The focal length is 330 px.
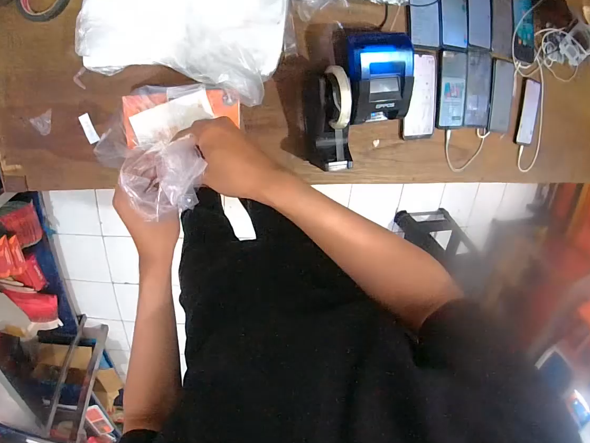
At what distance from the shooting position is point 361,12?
0.472 meters

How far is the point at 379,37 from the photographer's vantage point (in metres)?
0.437

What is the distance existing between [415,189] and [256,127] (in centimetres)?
138.8

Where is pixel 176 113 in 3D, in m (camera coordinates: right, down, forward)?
(-0.147, -0.136, 0.376)

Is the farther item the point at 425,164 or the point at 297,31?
the point at 425,164

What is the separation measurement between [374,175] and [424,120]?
0.153 metres

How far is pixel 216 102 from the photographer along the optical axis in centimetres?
42.2

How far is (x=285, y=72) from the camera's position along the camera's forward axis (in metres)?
0.505

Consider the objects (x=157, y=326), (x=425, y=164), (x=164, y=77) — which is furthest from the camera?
(x=425, y=164)

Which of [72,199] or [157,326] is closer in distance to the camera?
[157,326]

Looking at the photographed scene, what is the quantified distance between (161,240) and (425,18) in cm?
58.9

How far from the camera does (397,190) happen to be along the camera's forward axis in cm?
166.1

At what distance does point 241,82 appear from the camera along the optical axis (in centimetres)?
41.5

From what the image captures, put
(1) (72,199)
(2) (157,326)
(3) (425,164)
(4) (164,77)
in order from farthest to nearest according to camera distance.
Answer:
1. (1) (72,199)
2. (3) (425,164)
3. (4) (164,77)
4. (2) (157,326)

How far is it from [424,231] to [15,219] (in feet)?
6.647

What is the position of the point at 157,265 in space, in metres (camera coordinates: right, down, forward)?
(-0.166, 0.056, 0.371)

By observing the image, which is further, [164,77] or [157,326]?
[164,77]

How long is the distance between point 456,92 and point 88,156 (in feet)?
2.399

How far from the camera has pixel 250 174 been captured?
328 mm

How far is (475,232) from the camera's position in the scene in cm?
205.7

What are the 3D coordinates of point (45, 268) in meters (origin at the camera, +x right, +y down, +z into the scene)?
(-1.192, 0.265, 1.233)

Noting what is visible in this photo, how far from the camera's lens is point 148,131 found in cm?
38.1

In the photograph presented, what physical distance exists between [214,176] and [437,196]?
67.29 inches
